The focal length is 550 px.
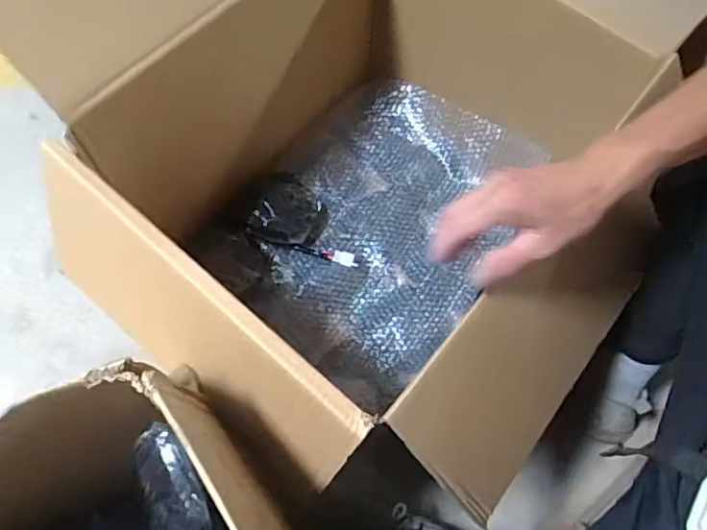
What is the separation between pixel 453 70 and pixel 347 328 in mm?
468

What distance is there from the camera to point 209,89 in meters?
0.727

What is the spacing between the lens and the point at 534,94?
944 millimetres

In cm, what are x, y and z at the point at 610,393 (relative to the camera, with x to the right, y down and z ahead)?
(36.0, 17.9, 77.6)

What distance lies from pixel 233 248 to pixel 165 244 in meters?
0.316

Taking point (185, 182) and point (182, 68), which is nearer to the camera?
point (182, 68)

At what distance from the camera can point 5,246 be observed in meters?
0.907

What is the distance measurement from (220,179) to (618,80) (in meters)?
0.649

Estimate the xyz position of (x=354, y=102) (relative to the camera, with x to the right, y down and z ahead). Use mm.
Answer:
(3, -286, 974)

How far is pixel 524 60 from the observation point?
2.912 ft

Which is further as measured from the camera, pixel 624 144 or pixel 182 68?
pixel 182 68

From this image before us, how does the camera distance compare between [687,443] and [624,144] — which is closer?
[624,144]

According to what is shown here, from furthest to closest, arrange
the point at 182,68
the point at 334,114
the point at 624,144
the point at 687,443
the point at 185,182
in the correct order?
the point at 334,114 > the point at 185,182 > the point at 182,68 > the point at 687,443 > the point at 624,144

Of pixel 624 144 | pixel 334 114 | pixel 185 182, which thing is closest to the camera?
pixel 624 144

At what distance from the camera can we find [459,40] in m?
0.871

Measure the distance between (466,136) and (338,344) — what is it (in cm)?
40.1

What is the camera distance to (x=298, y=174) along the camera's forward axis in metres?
0.904

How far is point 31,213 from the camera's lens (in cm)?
91.4

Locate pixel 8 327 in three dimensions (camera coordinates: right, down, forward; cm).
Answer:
(-53.4, 9.7, 85.8)

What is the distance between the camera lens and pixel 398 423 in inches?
17.35

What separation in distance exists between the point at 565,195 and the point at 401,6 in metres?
0.523

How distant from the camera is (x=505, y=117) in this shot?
3.270 feet

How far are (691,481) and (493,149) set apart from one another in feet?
1.869
